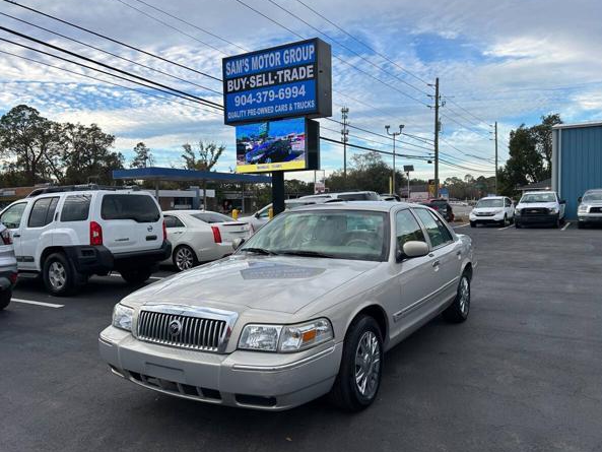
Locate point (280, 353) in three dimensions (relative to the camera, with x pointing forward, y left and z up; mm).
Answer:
(2981, 124, -781)

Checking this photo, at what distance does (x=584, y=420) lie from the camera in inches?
139

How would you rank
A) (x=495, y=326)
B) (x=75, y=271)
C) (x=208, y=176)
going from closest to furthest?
1. (x=495, y=326)
2. (x=75, y=271)
3. (x=208, y=176)

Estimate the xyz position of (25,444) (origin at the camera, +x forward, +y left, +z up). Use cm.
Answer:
(325, 185, -147)

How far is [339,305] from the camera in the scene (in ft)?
11.0

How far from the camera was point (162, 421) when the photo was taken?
353 centimetres

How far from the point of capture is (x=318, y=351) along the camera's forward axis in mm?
3108

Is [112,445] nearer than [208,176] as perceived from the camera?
Yes

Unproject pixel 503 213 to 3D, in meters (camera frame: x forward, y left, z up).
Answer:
(24.89, -10.19, 0.61)

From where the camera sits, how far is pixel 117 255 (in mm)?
8247

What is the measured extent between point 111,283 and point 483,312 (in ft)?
22.6

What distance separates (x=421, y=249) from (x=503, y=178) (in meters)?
68.4

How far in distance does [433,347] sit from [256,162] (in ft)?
32.1

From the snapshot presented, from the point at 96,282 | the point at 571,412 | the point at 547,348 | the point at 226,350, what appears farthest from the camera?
the point at 96,282

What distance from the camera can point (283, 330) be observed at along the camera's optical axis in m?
3.02

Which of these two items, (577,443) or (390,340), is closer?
(577,443)

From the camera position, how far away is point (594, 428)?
11.2ft

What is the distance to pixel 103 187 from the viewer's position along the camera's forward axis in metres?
8.55

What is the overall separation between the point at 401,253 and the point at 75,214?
6.08 metres

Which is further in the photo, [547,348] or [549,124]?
[549,124]

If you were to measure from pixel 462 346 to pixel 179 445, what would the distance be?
128 inches

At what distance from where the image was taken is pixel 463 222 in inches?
1251

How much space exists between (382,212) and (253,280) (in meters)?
1.65
